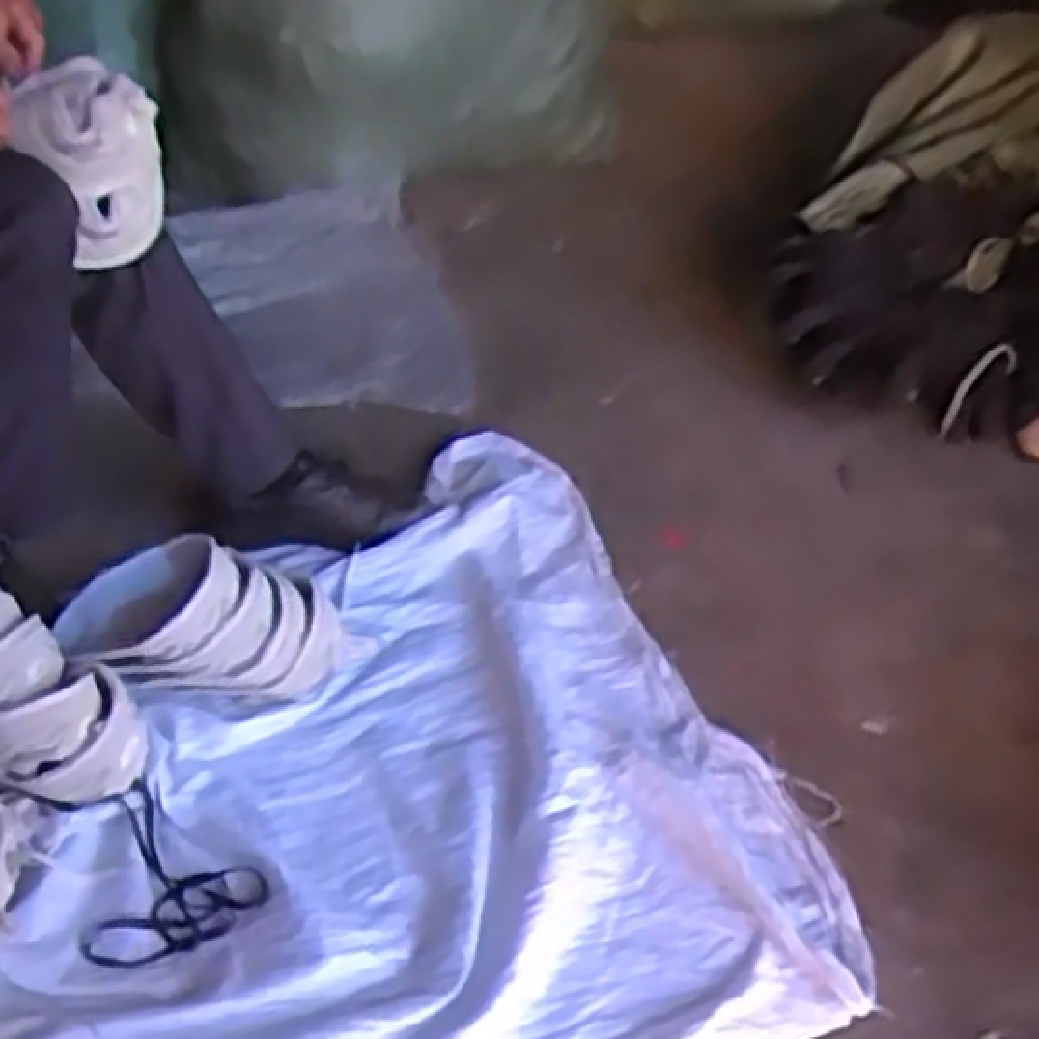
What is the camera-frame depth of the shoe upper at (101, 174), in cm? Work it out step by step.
Edges: (85, 56), (85, 271)
Real size parallel to the image plane ≈ 17.2 cm
Apparent size = 271 - 56 = 215 px
Focal length ≈ 1260 px
Distance from the camera = focal length · real size / apparent size = 1260 · 17.2 / 215 = 100.8 cm
